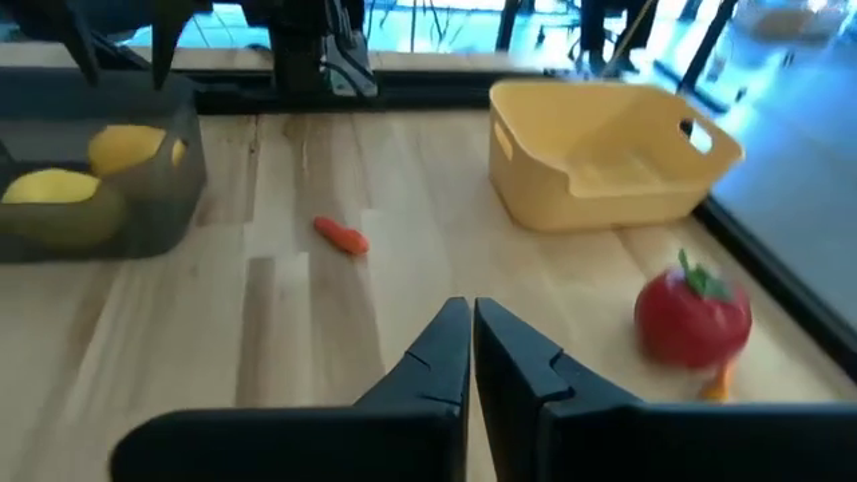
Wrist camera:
> Seen from the camera, does reaching the yellow lemon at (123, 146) from its right put the hand between the red fruit at (691, 309) and the yellow lemon?
yes
> If the red fruit at (691, 309) had been mistakenly moved to exactly where the yellow lemon is, which way would it need to go back in the image, left or right?
right
> If the yellow basket at (599, 166) were used as a stand-in for the size of the red fruit at (691, 309), would that underestimate or overestimate the size of the red fruit at (691, 309)?
overestimate
> If the yellow basket at (599, 166) and the red fruit at (691, 309) were each packed in a box cut exactly to size, which box would the yellow basket at (599, 166) go into, the bigger box or the smaller box?
the bigger box
> Which is nearer to bumping into the top border of the picture: the yellow lemon or the red fruit at (691, 309)?
the yellow lemon
> If a curtain were drawn across the photo starting from the right edge, would the yellow basket at (599, 166) be hidden before the centre is?
yes
